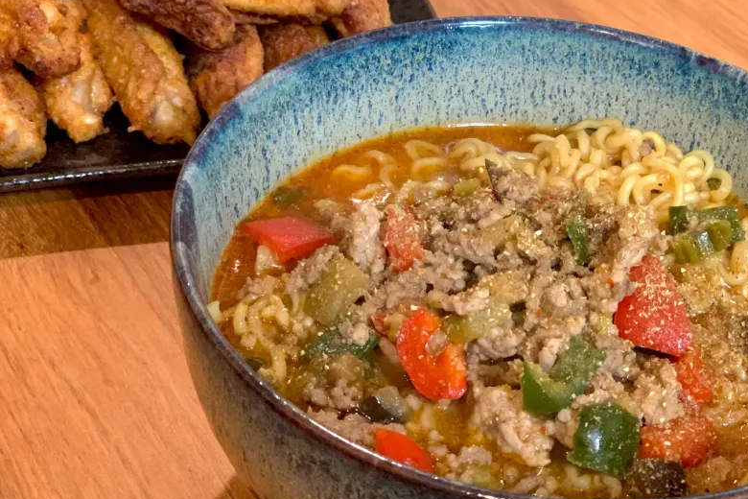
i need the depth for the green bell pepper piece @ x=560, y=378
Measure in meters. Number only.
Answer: 0.327
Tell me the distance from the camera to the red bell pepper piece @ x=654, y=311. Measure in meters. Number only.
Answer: 0.347
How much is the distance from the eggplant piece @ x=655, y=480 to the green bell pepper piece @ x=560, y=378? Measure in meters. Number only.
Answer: 0.031
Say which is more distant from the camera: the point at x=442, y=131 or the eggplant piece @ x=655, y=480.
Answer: point at x=442, y=131
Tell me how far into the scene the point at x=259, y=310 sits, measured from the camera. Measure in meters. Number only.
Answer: 0.352
